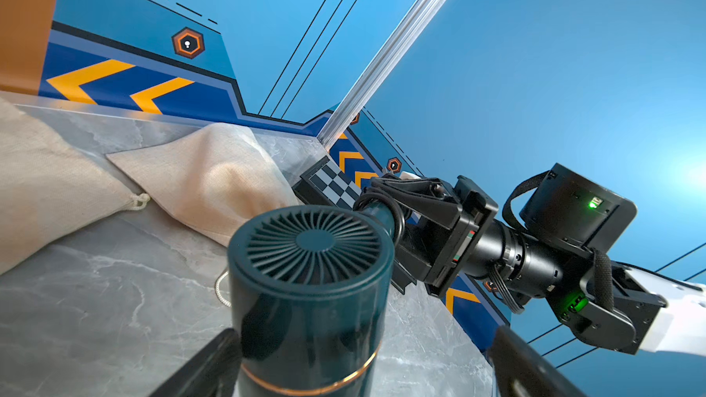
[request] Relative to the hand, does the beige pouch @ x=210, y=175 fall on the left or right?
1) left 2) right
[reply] 1) left
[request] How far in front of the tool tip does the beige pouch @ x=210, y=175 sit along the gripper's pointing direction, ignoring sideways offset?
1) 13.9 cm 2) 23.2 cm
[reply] 2) 23.2 cm
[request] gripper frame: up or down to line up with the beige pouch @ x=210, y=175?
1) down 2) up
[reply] 1) down
